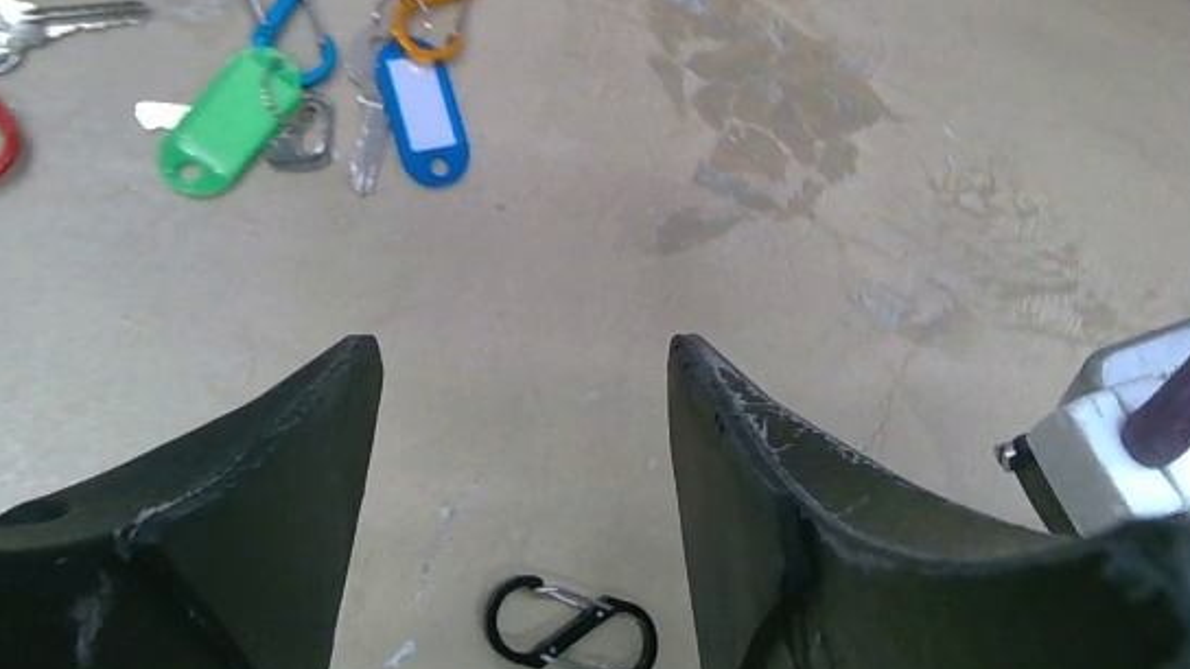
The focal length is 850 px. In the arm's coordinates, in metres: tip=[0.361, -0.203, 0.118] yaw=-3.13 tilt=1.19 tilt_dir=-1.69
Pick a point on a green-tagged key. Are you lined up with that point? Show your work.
Green-tagged key: at (224, 123)
Going straight down, the gripper lands at: (421, 417)
Error right in the picture ≈ -0.062 m
Error up in the picture ≈ 0.078 m
Picture right, in the arm's axes = (cos(yaw), sin(yaw)) = (cos(-3.13), sin(-3.13)) = (-1.000, -0.012)
Picture up, in the arm's axes = (-sin(yaw), cos(yaw)) = (0.012, -1.000)
Move = error right · picture right + error up · picture up = -0.062 · (-1.000, -0.012) + 0.078 · (0.012, -1.000) = (0.063, -0.077) m
Goal = tip + move = (0.361, -0.203) + (0.063, -0.077) = (0.424, -0.280) m
Distance to move = √(0.063² + (-0.077)²) = 0.099 m
Lined up (within 0.02 m)? 0.099 ≥ 0.02, so no
